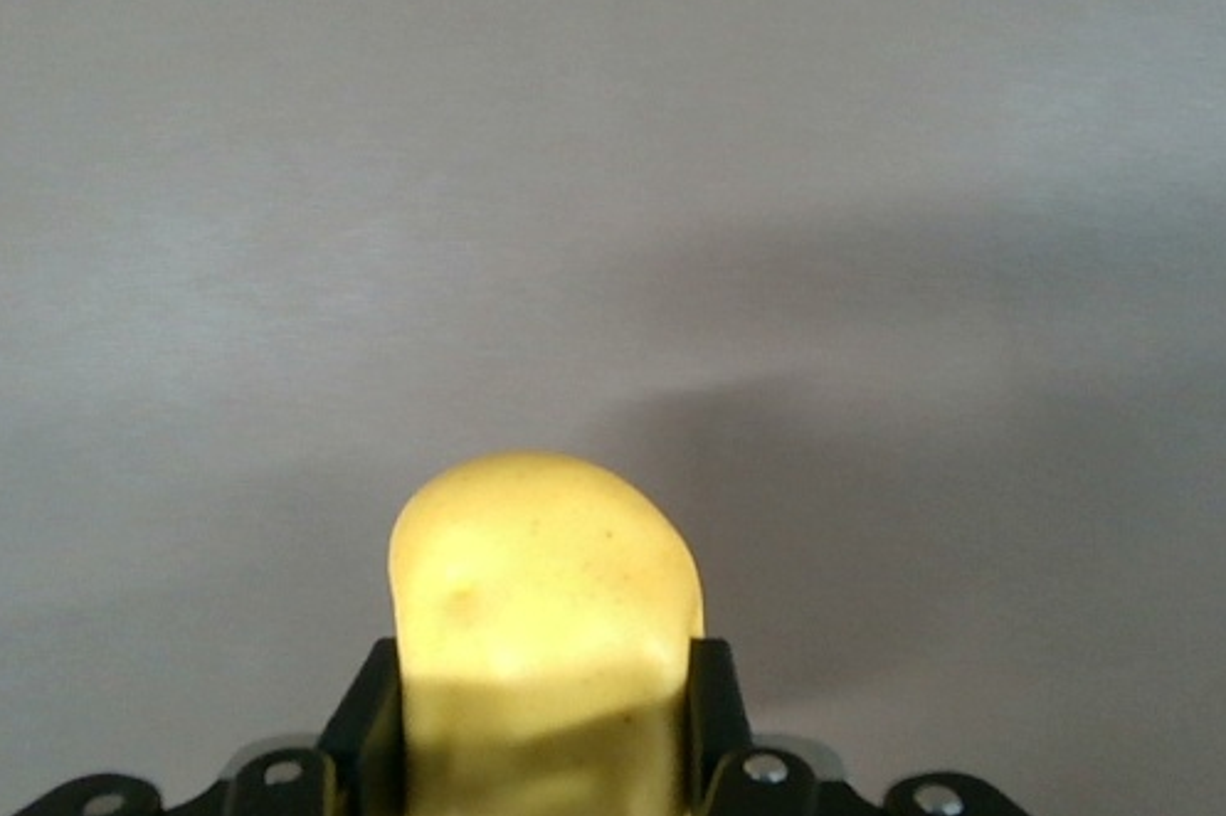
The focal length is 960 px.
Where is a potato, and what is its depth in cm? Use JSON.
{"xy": [546, 595], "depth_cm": 14.2}
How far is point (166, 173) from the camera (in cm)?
26.4
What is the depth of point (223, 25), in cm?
26.1
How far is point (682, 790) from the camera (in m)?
0.14
